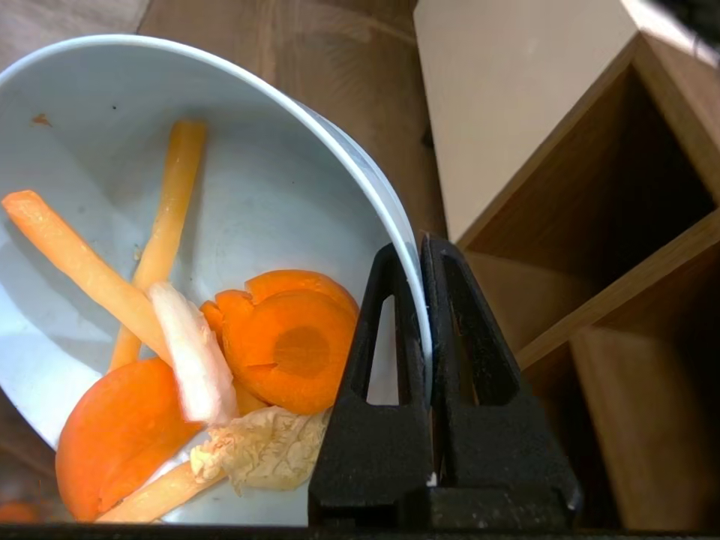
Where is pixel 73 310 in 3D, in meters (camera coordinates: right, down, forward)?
(-0.091, 0.013, 0.158)

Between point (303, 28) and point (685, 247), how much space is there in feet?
3.25

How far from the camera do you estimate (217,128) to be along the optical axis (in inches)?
5.72

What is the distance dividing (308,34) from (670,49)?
2.831ft

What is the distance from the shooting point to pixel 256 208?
0.17 m

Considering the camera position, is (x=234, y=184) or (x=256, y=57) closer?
(x=234, y=184)

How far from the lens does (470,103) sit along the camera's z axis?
70.0 cm

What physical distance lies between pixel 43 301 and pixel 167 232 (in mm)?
42

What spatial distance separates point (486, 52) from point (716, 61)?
0.34m

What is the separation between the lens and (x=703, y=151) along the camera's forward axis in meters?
0.31

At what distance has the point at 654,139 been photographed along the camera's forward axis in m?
0.45

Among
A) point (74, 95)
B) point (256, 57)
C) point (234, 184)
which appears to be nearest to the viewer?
point (74, 95)

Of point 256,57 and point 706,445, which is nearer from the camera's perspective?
point 706,445

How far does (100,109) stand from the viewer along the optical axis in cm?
12.7

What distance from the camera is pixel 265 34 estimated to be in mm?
1022

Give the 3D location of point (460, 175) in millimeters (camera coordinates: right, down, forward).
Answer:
(141, -133, 686)

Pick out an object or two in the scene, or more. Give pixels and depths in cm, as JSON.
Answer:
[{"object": "dish", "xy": [122, 188], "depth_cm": 15.5}]

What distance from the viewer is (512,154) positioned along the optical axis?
0.56 metres
